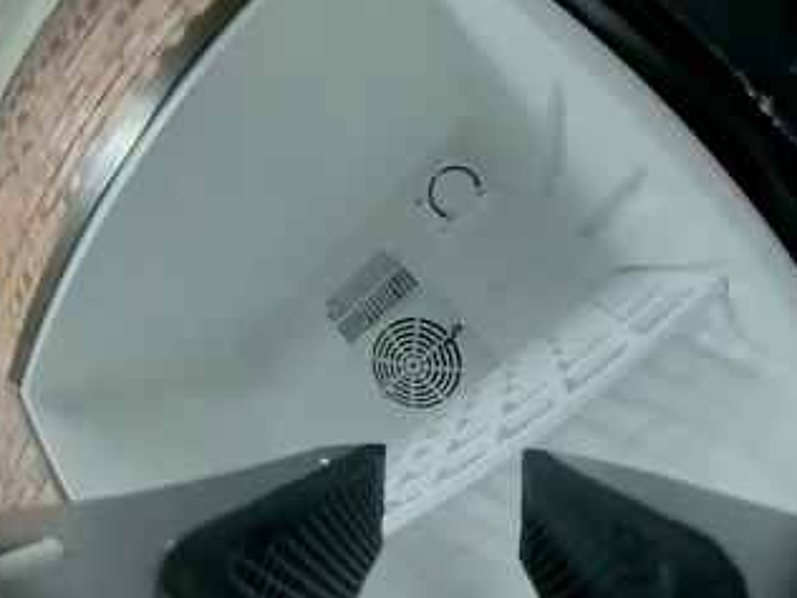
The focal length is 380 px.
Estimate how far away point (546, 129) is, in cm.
17.6
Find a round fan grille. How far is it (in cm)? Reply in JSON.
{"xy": [412, 364], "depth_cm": 32.1}
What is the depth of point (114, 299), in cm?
19.0
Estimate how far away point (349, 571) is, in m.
0.092
